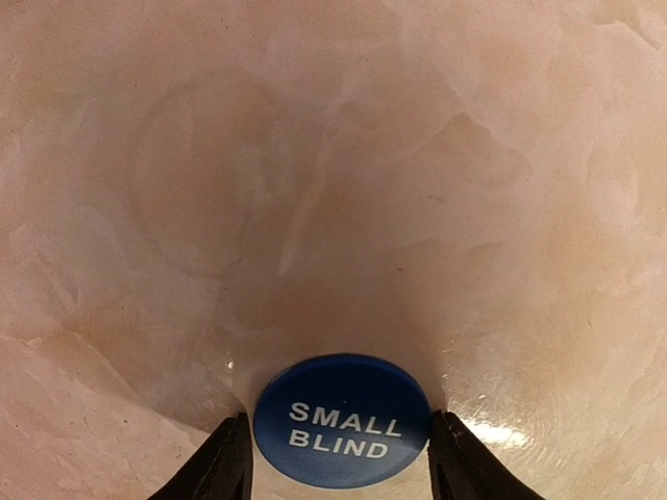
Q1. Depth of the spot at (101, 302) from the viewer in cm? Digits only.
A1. 8.5

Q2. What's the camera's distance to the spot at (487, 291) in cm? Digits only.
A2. 8.4

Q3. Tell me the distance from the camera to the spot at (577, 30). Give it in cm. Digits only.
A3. 6.7

